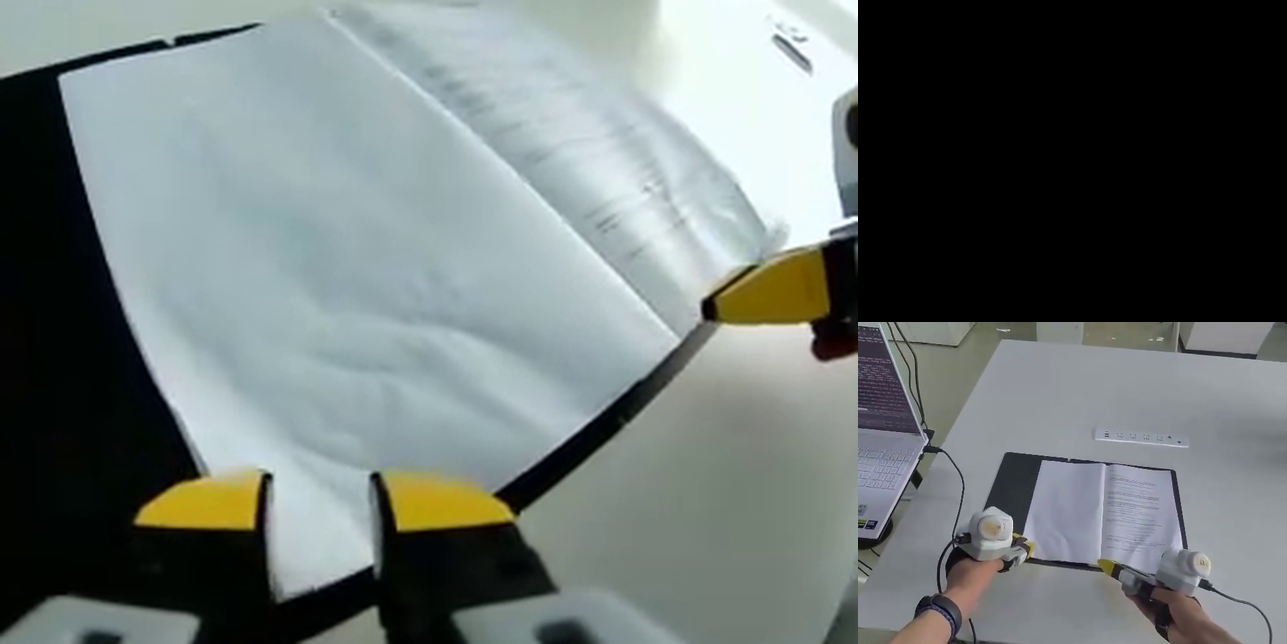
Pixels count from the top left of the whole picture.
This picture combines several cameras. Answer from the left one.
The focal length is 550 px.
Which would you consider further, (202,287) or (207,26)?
(207,26)

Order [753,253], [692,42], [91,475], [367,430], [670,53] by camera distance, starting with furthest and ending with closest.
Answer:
[692,42] → [670,53] → [753,253] → [367,430] → [91,475]

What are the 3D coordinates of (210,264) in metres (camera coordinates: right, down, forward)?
(-0.081, -0.020, 0.189)

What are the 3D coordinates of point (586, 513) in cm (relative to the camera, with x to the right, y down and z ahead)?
(5.6, 6.7, 17.4)

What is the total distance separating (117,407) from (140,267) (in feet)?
0.19

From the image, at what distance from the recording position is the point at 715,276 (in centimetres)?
25.0

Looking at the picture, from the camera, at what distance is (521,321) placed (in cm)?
20.7

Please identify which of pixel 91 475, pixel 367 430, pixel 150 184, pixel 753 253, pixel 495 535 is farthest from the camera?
pixel 753 253

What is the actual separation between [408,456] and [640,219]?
174 mm

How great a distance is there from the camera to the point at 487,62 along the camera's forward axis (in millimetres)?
327

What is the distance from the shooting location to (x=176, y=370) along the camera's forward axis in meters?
0.16

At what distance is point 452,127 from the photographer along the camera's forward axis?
0.27 m

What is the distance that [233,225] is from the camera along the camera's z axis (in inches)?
7.97

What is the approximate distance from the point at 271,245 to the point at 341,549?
0.12 meters

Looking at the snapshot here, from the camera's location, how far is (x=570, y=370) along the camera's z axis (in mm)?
200

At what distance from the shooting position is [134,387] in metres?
0.15

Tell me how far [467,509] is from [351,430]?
77mm

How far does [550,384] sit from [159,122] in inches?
8.47

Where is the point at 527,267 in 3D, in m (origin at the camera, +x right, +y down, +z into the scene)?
(0.041, -0.022, 0.224)

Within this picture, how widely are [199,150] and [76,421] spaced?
0.14 metres

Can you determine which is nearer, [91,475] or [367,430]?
[91,475]

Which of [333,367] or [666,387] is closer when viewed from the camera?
[333,367]

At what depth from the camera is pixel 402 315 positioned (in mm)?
197
